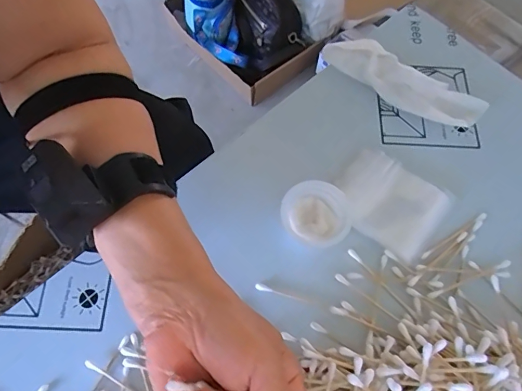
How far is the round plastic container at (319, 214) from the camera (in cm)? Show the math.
Opposite edges: (280, 213), (348, 214)
Real size ≈ 5.4 cm
Size in the image = √((348 − 280)² + (214 − 213)²) = 68 px
Focal length ≈ 410 px
Distance = focal length × real size / size in the image = 410 × 5.4 / 68 = 32.6 cm
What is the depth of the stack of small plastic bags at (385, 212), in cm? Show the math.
Opposite edges: (342, 173), (432, 233)
Real size ≈ 9.0 cm
Size in the image = √((432 − 342)² + (233 − 173)²) = 108 px
Distance = focal length × real size / size in the image = 410 × 9.0 / 108 = 34.2 cm
